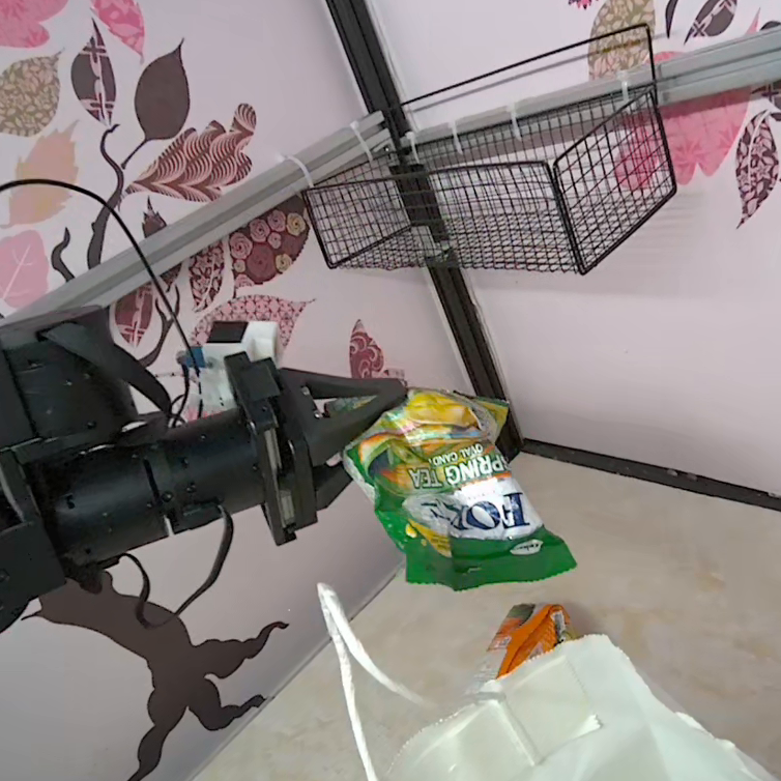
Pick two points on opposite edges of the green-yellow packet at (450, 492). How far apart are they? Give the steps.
Real size: about 11.9 cm
Edge pixels: (407, 394), (491, 584)
Size in pixels = sqrt((491 - 407)^2 + (584 - 394)^2) = 208 px
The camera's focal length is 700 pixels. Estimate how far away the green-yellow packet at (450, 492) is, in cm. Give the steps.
Depth = focal length * real size / size in pixels = 700 * 11.9 / 208 = 40.0 cm
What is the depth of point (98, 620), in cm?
71.6
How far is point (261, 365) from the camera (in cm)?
40.8
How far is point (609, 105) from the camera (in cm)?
62.9
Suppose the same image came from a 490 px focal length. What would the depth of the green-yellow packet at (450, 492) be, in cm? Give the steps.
Depth = focal length * real size / size in pixels = 490 * 11.9 / 208 = 28.0 cm
